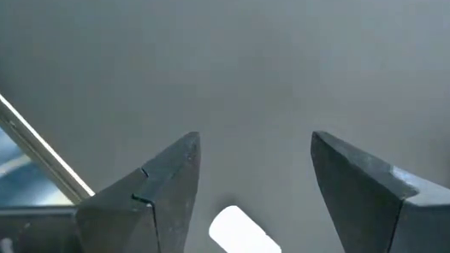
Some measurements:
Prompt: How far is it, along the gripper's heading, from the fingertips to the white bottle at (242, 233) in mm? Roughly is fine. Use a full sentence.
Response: Counting only the direction the gripper points, the white bottle at (242, 233) is ahead of the jaw tips by 97 mm.

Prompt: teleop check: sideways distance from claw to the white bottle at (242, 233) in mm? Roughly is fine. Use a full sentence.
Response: I need to move sideways to line up with the white bottle at (242, 233), and the move is 6 mm to the left.

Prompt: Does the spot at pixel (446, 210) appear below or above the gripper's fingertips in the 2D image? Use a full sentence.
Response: In the 2D image, the spot at pixel (446, 210) is below the gripper's fingertips.

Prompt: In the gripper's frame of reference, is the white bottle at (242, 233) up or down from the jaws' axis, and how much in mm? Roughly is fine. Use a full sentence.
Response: In the gripper frame, the vertical correction needed to align with the white bottle at (242, 233) is 146 mm down.

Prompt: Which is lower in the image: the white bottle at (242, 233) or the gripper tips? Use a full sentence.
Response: In the image, the white bottle at (242, 233) appears lower than the gripper tips.

